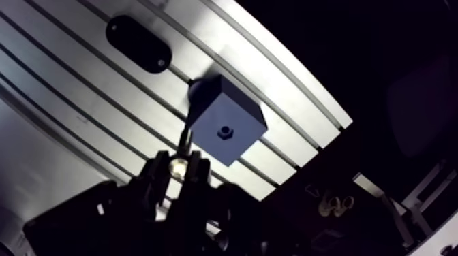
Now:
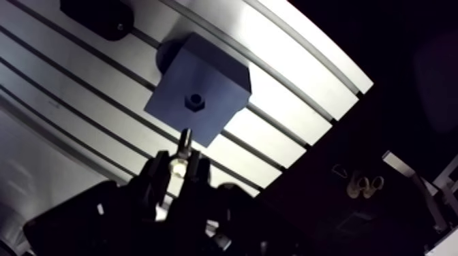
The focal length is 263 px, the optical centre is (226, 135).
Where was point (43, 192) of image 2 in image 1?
[54, 198]
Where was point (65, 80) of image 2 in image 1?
[98, 99]
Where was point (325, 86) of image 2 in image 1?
[315, 122]
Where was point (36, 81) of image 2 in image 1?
[67, 96]
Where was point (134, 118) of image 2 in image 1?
[159, 139]
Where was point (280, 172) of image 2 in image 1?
[274, 188]
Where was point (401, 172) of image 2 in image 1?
[370, 193]
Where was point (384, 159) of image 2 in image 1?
[355, 180]
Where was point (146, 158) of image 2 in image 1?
hidden
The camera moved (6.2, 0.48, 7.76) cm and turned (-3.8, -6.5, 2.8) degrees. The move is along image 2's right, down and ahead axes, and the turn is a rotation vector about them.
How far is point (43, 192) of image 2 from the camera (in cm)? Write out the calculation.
In image 1: (54, 198)
Lens distortion: too large to triangulate
Depth: about 41.9 cm
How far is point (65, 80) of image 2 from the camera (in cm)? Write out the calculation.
In image 1: (98, 99)
Lens distortion: too large to triangulate
Depth: about 30.1 cm
